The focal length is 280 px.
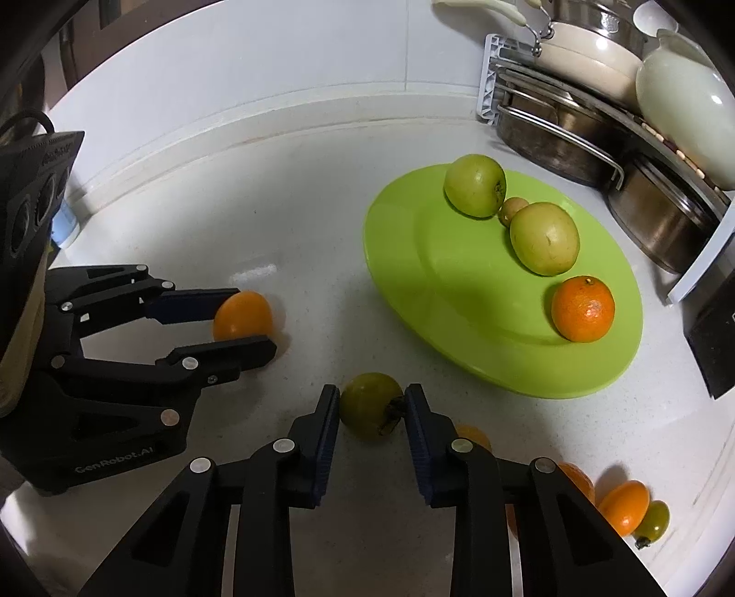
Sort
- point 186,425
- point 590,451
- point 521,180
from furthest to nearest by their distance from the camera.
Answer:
point 521,180, point 590,451, point 186,425

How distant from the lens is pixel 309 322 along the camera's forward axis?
0.528ft

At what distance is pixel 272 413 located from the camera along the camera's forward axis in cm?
13.1

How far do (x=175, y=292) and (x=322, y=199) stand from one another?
15.2 centimetres

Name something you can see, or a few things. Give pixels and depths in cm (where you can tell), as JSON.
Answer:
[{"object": "small green tomato", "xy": [653, 526]}, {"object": "plate", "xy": [450, 322], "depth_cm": 14.2}]

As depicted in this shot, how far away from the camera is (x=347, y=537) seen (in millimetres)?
98

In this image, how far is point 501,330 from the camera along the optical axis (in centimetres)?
14.7

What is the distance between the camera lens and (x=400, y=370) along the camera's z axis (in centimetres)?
14.4

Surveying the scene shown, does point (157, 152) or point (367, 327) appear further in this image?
point (157, 152)

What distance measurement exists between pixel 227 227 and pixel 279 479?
219mm

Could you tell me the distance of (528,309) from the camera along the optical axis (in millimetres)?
157

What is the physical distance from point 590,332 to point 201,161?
476 mm

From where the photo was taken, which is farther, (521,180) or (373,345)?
(521,180)

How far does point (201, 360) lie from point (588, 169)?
0.42 meters

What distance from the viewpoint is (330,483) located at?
0.369 feet

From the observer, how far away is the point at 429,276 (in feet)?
0.54

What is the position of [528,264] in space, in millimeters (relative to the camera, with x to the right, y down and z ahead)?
(102, -34, 164)

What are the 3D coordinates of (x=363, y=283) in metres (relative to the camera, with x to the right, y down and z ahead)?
(-0.005, -0.020, 0.176)
